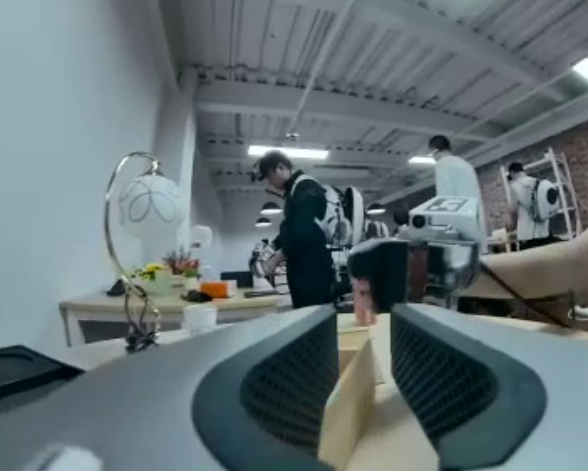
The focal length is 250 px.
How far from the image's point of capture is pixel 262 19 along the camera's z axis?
1833 mm

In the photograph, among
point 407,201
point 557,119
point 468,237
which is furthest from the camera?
point 407,201

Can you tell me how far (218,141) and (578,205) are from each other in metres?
6.139

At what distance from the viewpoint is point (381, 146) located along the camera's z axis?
170.34 inches

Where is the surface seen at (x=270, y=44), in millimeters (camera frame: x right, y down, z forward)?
(-329, -1900, 2157)

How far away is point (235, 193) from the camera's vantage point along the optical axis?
520.9 cm

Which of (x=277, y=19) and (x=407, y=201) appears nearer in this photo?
(x=277, y=19)

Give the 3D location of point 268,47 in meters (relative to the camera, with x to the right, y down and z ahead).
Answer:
(-0.348, -1.895, 2.206)

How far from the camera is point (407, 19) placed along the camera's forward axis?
1.445 meters

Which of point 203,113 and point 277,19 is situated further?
point 203,113

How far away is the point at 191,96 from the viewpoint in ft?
8.107

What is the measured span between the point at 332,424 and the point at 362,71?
3.158 m

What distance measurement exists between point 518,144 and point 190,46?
509.1cm

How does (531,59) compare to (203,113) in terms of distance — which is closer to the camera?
(531,59)

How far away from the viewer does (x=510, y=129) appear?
3.261 meters

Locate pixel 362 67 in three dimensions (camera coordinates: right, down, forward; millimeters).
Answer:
(721, -1920, 2419)

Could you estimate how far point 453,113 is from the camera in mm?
3156

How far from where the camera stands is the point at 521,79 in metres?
1.831

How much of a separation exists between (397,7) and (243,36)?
1.484m

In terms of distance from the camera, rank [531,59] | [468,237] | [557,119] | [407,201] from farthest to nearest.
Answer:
[407,201] → [557,119] → [531,59] → [468,237]

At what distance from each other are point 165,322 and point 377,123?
321.0 centimetres

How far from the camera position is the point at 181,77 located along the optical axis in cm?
242.3

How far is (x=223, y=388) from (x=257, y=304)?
44.31 inches
